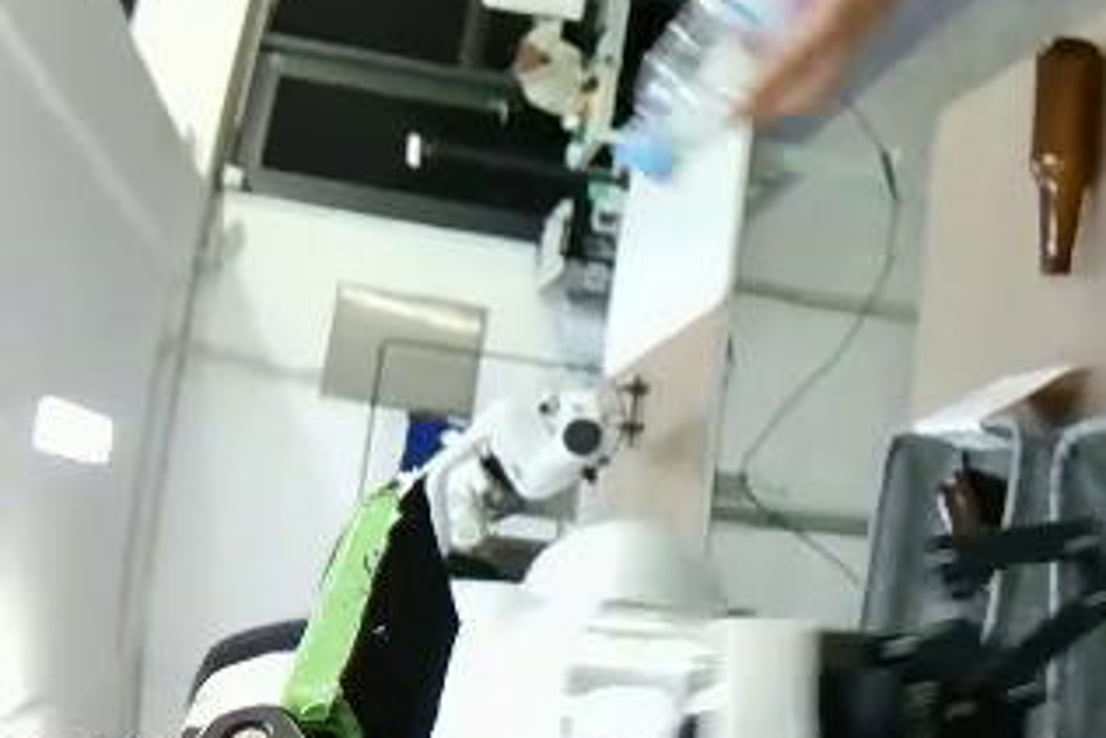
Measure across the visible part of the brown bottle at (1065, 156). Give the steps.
Real size ≈ 19.1 cm
Endpoints: (1058, 275), (1072, 41)
Apparent size = sqrt((1072 - 1058)^2 + (275 - 41)^2) = 234 px
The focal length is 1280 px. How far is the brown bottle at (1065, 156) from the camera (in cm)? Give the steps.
Depth = focal length * real size / apparent size = 1280 * 19.1 / 234 = 104.5 cm
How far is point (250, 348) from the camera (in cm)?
556.2
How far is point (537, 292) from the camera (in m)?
5.847
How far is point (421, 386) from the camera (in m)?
5.655
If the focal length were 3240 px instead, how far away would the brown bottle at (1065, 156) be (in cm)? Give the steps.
Depth = focal length * real size / apparent size = 3240 * 19.1 / 234 = 264.5 cm
